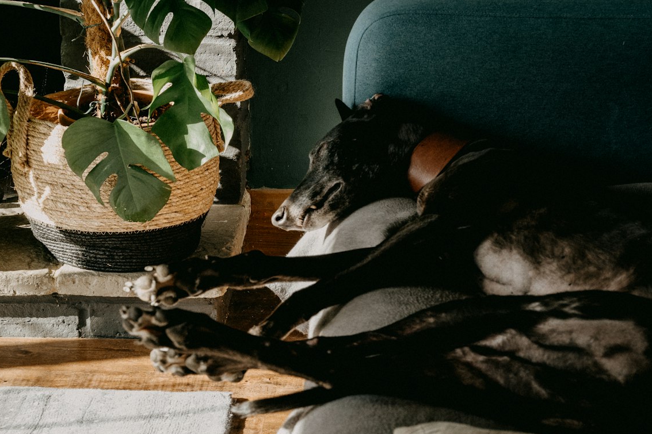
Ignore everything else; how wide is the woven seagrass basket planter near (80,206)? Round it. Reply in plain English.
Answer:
The woven seagrass basket planter near (80,206) is approximately 38cm in width.
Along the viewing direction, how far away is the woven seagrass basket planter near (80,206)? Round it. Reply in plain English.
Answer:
The camera is separated from the woven seagrass basket planter near (80,206) by 266cm.
